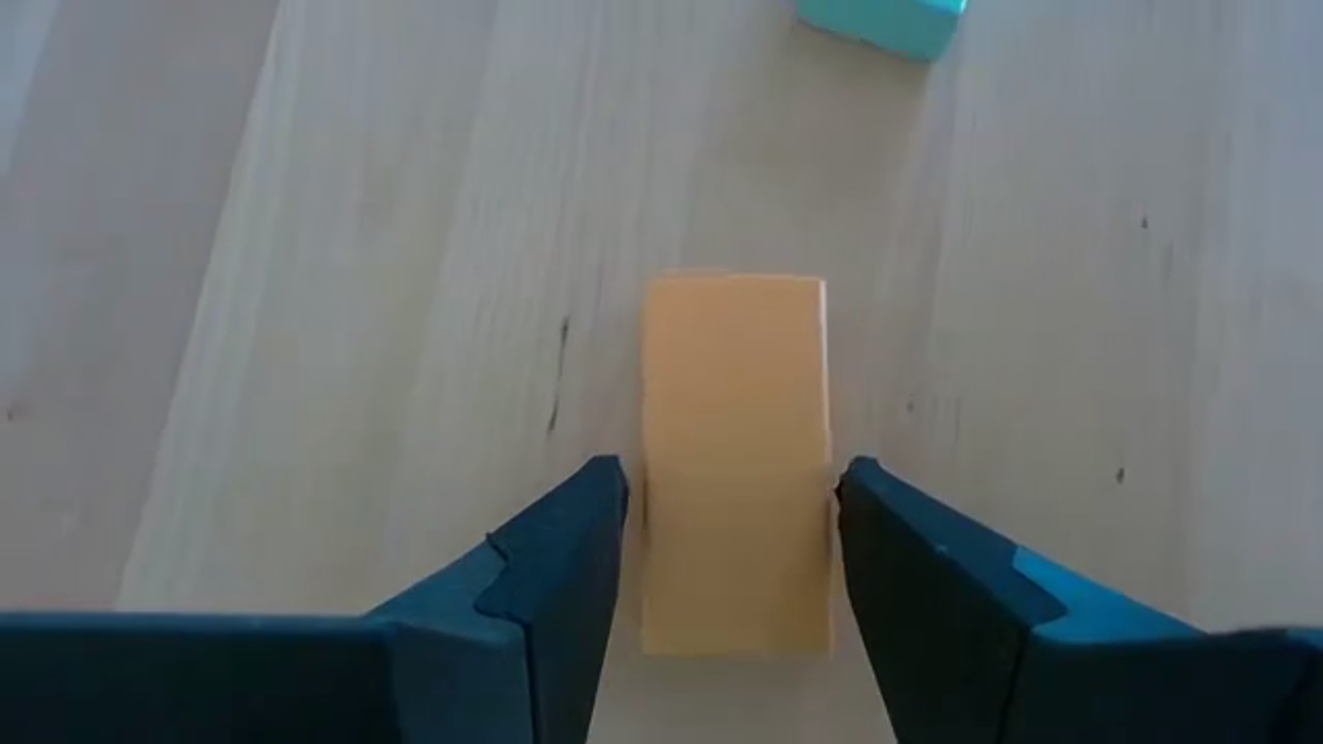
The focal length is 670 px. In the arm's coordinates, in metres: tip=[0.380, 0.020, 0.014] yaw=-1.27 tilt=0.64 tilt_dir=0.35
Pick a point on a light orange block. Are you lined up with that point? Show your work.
Light orange block: at (736, 447)
Spot straight below the gripper: (729, 496)
Offset right in the picture ≈ 0.001 m
Offset up in the picture ≈ 0.007 m
Picture right, in the arm's axes = (cos(yaw), sin(yaw)) = (cos(-1.27), sin(-1.27)) = (0.296, -0.955)
Picture up, in the arm's axes = (-sin(yaw), cos(yaw)) = (0.955, 0.296)
Move = offset right · picture right + offset up · picture up = 0.001 · (0.296, -0.955) + 0.007 · (0.955, 0.296) = (0.007, 0.001) m
New position = tip + move = (0.380, 0.020) + (0.007, 0.001) = (0.387, 0.021) m
Distance to move = √(0.007² + 0.001²) = 0.007 m
Lined up (within 0.02 m)? 0.007 < 0.02, so yes
